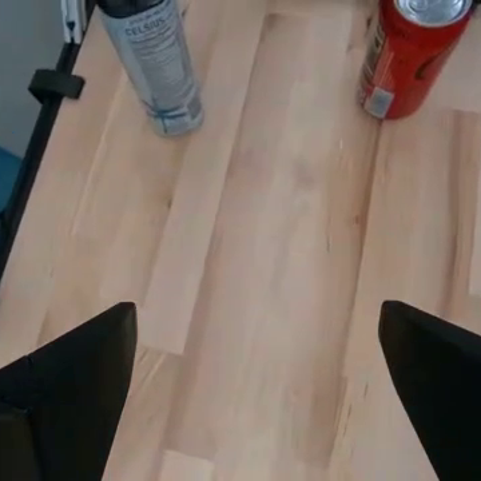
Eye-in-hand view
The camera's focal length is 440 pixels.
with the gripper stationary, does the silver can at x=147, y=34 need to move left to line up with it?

No

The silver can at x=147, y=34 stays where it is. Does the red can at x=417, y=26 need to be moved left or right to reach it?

left

